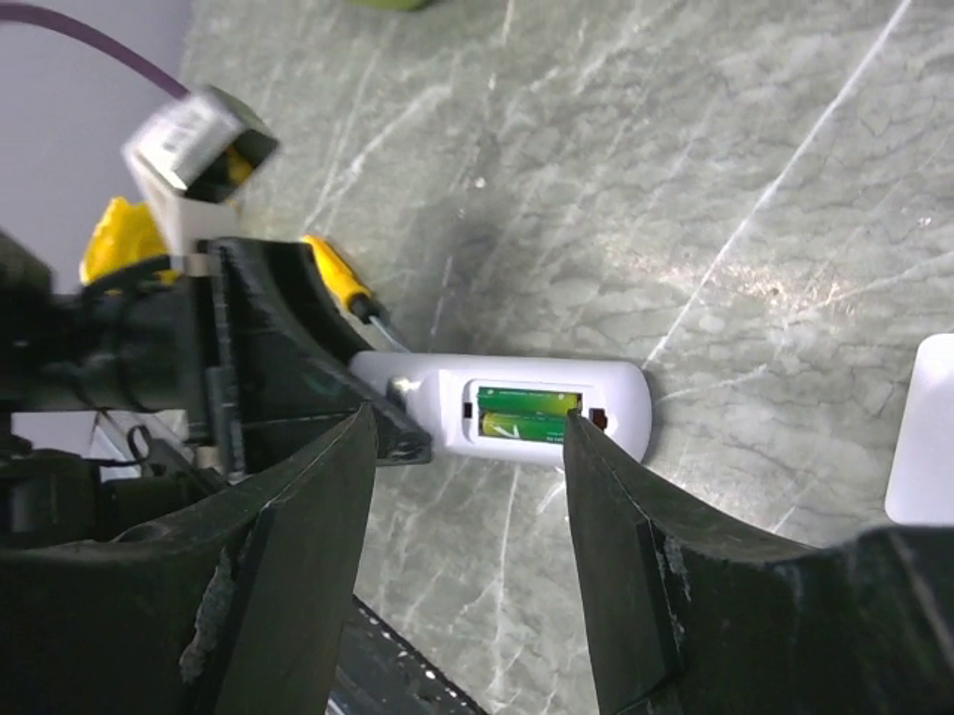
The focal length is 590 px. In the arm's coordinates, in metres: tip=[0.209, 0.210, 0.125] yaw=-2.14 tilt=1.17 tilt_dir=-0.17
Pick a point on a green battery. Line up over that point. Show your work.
Green battery: at (512, 401)
Spot straight below the gripper: (676, 430)
Error right in the picture ≈ -0.050 m
Error up in the picture ≈ 0.012 m
Picture right, in the arm's axes = (cos(yaw), sin(yaw)) = (cos(-2.14), sin(-2.14)) = (-0.539, -0.842)
Picture up, in the arm's axes = (-sin(yaw), cos(yaw)) = (0.842, -0.539)
Move = error right · picture right + error up · picture up = -0.050 · (-0.539, -0.842) + 0.012 · (0.842, -0.539) = (0.037, 0.036) m
New position = tip + move = (0.209, 0.210) + (0.037, 0.036) = (0.246, 0.246) m
Length of the move = √(0.037² + 0.036²) = 0.052 m
Lined up before moving (within 0.02 m)? 0.052 ≥ 0.02, so no
